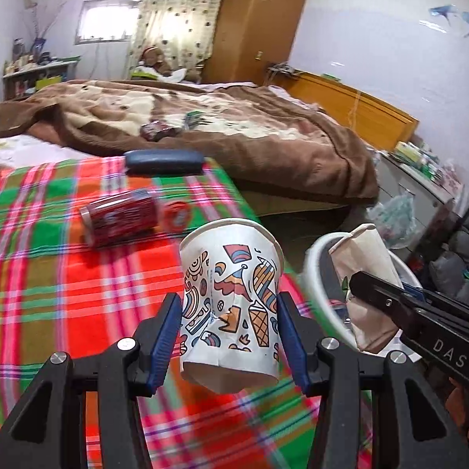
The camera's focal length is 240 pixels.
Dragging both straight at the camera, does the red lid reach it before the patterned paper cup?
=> no
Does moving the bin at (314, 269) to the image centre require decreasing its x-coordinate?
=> yes
